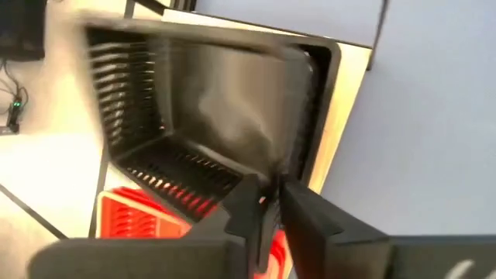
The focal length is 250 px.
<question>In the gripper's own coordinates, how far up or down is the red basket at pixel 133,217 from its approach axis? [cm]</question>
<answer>The gripper should go 8.2 cm down.</answer>
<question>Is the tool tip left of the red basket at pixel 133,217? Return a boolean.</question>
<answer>False</answer>
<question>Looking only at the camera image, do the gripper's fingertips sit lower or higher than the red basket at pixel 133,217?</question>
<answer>In the camera image, the gripper's fingertips appear higher than the red basket at pixel 133,217.</answer>
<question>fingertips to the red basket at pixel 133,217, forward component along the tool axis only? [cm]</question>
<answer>8.8 cm in the pointing direction.</answer>
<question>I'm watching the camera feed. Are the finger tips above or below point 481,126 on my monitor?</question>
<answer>In the photo, the finger tips are below point 481,126.</answer>
